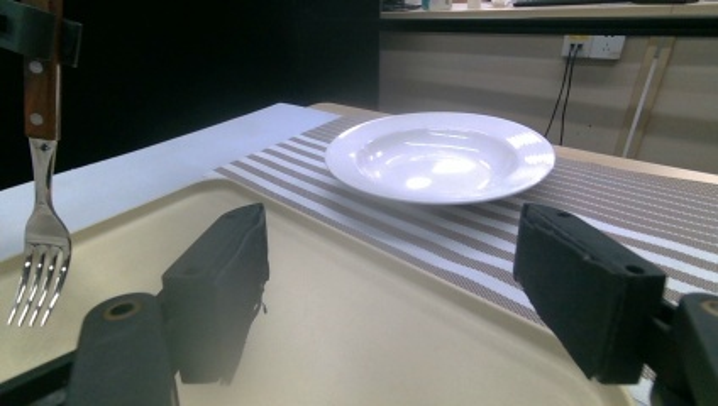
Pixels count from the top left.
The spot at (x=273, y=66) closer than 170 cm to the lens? yes
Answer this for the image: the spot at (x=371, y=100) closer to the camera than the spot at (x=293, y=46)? no
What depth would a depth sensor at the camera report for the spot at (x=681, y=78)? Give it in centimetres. about 114.4 cm
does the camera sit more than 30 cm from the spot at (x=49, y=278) no
